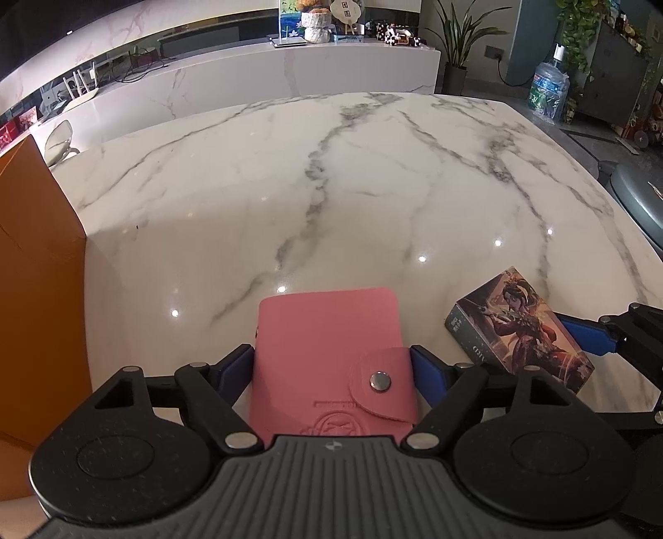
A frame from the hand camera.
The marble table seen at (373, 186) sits 0.25 m from the camera.
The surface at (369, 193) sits 0.25 m from the camera.
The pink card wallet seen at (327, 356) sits 0.13 m from the camera.
